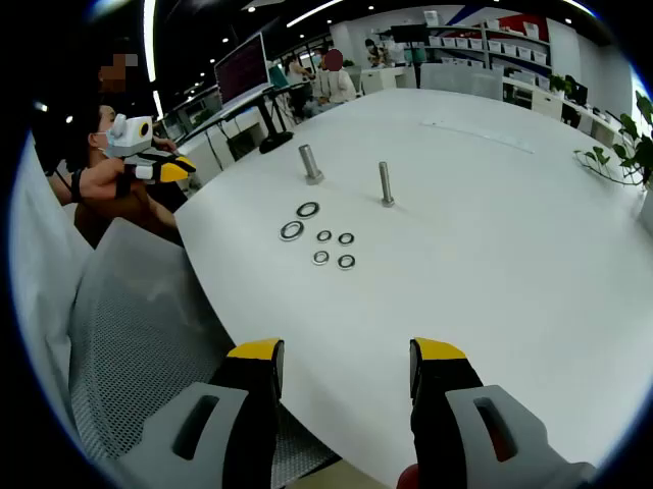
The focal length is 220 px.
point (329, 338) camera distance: 188 mm
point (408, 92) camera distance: 808 mm
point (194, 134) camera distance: 621 mm
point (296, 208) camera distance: 336 mm
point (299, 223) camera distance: 307 mm
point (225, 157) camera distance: 1846 mm
